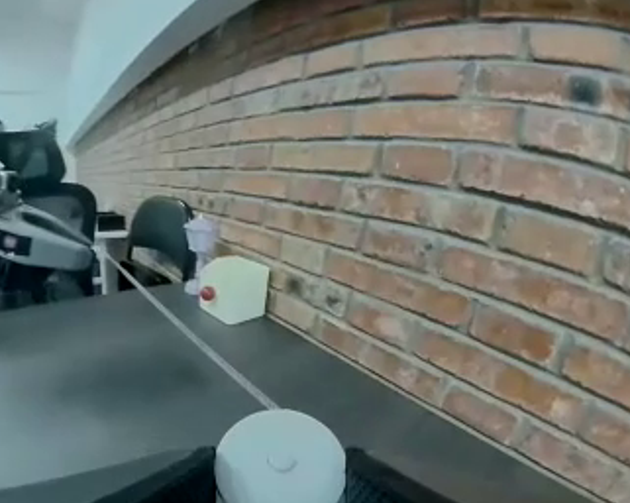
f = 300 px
i need the depth for the surface at (391, 103) Answer: 42.7 cm
How far apart, point to point, are the surface at (391, 103) and the surface at (470, 268)? Answer: 26.1 cm
What's the distance to the surface at (116, 346) from the camera position? Answer: 40.8 cm
How far is the surface at (146, 303) away from the surface at (279, 456)? Answer: 61.2 cm
Compute the depth of the surface at (383, 73) in camera coordinates. Answer: 43.1 cm
